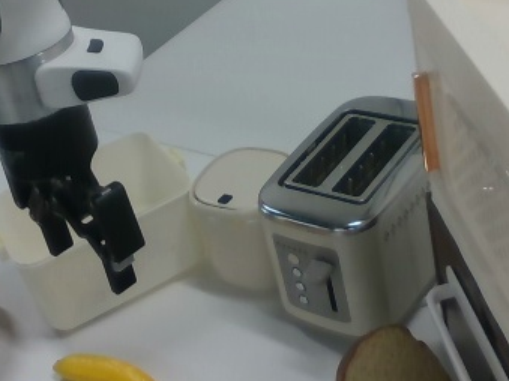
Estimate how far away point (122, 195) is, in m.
0.68
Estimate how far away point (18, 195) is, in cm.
78.0
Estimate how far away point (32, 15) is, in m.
0.62
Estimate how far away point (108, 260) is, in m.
0.71
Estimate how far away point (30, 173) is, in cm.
67.9
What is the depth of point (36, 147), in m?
0.67
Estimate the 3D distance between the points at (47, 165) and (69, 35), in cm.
9.8
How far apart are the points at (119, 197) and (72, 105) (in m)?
0.08
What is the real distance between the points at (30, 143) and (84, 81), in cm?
6.5
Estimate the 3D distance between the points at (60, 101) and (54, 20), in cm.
5.7
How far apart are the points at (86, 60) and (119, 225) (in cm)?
13.0
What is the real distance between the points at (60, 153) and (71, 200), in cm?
4.6
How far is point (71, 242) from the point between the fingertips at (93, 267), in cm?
4.5
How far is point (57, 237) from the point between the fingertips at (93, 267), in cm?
4.7
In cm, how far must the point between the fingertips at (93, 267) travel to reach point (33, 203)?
7.7
